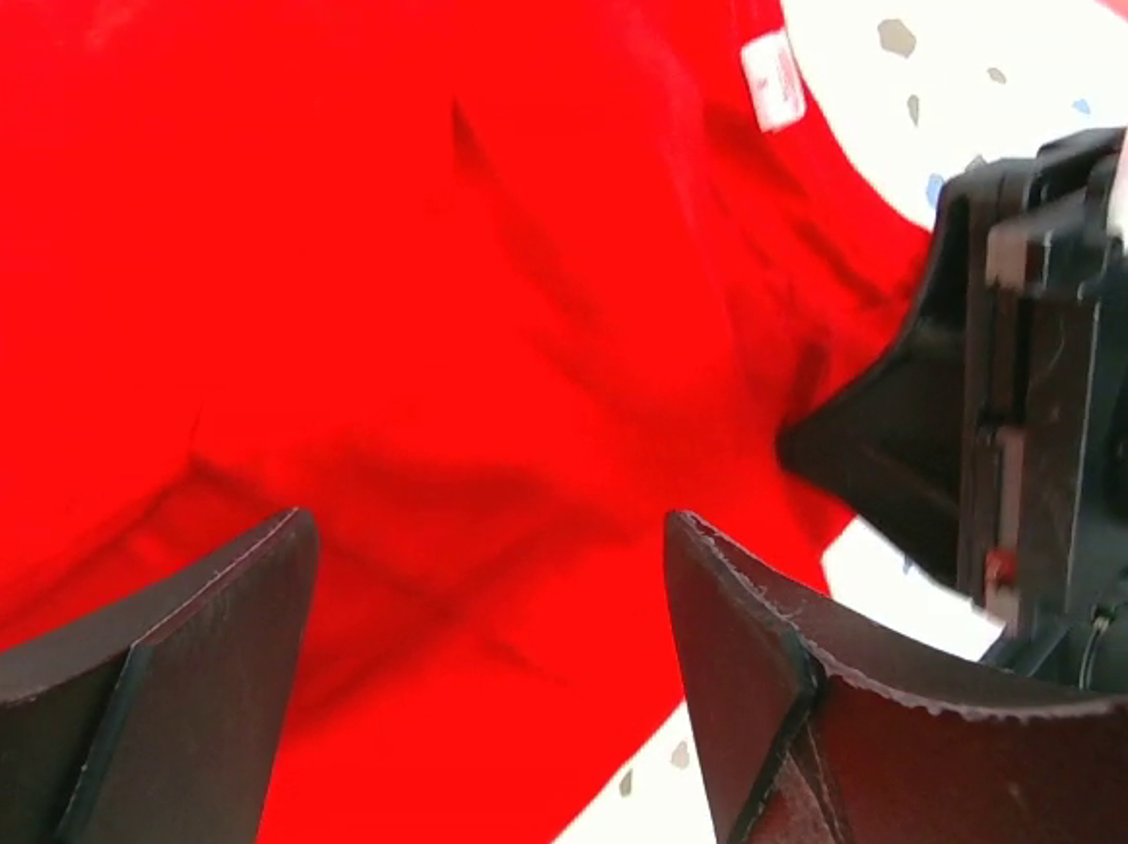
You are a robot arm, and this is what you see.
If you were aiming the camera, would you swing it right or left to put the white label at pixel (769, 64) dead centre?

Right.

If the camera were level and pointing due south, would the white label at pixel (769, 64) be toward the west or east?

West.

